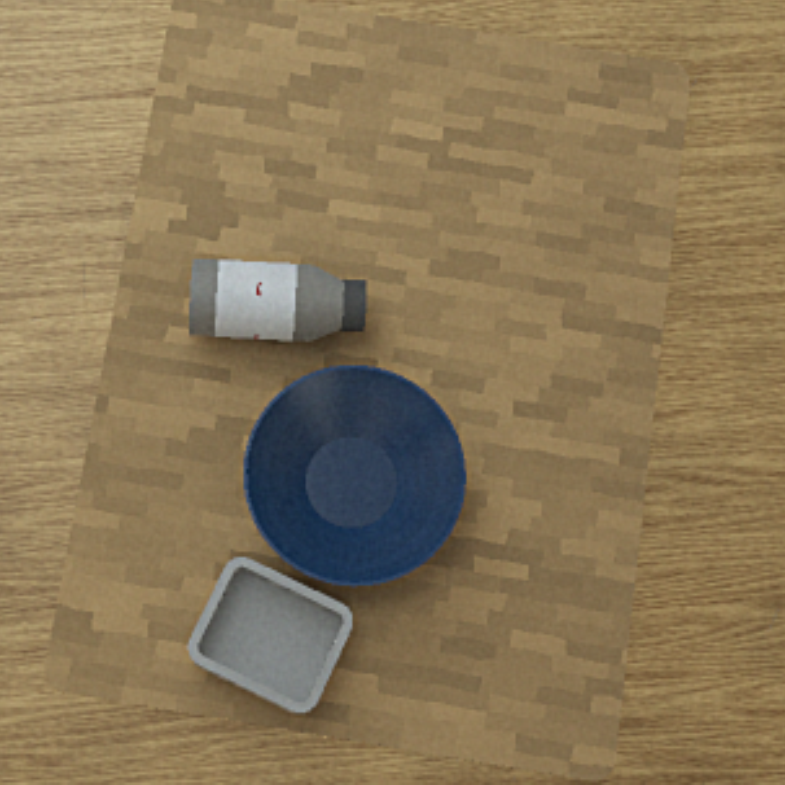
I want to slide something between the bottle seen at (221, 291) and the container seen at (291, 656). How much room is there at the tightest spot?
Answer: Roughly 126 millimetres.
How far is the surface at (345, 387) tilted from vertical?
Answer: Roughly 49°.
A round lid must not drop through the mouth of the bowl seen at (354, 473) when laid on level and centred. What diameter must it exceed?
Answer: Roughly 120 millimetres.
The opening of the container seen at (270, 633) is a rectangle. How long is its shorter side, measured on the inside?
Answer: Roughly 53 millimetres.
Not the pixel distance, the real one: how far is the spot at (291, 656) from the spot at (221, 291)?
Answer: Roughly 207 millimetres.
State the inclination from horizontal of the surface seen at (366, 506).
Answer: Roughly 1°.
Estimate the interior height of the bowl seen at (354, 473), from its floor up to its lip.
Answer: Roughly 29 millimetres.
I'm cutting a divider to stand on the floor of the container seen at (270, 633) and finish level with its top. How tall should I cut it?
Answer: Roughly 21 millimetres.
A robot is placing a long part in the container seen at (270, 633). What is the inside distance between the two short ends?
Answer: Roughly 67 millimetres.
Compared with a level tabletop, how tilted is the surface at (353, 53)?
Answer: Roughly 0°.
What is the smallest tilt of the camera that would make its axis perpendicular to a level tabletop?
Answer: Roughly 13°.
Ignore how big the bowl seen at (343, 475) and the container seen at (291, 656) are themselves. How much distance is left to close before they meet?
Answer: Roughly 7 millimetres.
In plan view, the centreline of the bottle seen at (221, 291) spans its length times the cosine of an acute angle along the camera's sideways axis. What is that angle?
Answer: Roughly 2°.
